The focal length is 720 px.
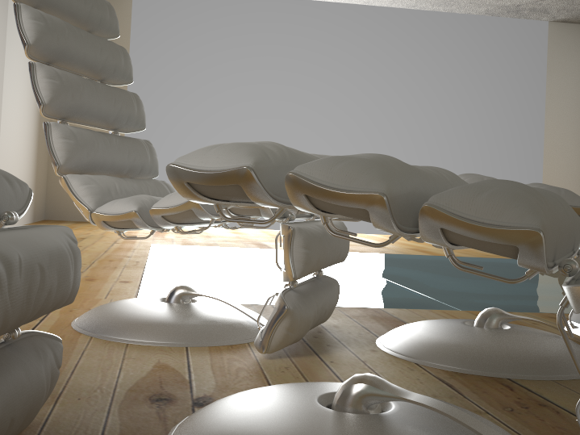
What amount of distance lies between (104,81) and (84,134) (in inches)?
16.3

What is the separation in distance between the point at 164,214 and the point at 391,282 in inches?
69.4

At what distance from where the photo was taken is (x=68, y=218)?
7.13 metres

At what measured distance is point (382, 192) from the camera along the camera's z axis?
766 mm

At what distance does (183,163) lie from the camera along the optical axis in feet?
2.88

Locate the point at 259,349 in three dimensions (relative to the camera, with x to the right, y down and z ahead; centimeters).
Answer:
(-7, 29, 160)

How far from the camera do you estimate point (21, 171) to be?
229 inches

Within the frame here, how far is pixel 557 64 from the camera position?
797 cm

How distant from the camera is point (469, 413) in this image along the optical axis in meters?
1.13

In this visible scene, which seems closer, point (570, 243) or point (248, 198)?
point (248, 198)

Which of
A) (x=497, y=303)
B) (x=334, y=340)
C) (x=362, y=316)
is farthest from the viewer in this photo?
(x=497, y=303)

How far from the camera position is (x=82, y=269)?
10.2ft

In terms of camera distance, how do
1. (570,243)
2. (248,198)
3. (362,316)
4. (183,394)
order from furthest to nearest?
(362,316)
(183,394)
(570,243)
(248,198)

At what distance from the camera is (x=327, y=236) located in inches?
69.4

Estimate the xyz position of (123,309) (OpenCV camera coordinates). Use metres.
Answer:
(-0.43, 0.24, 1.84)

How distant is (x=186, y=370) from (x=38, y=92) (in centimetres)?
79

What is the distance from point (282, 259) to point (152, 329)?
2.40 metres

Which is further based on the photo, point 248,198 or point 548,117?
point 548,117

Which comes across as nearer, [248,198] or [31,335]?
[248,198]

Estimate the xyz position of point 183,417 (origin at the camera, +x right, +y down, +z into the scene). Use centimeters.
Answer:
(-17, 32, 117)

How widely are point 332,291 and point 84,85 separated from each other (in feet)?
2.87

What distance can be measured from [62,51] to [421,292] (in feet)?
5.70

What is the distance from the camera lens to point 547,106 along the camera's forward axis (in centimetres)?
796
